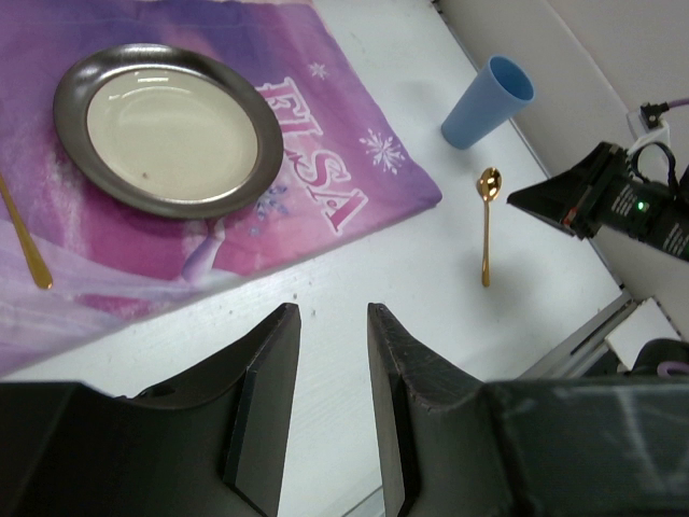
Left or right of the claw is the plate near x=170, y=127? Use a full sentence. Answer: To grasp the plate, the jaws have to slide left.
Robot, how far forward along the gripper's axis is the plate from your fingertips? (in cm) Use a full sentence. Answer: The axial distance from the jaws to the plate is 32.0 centimeters.
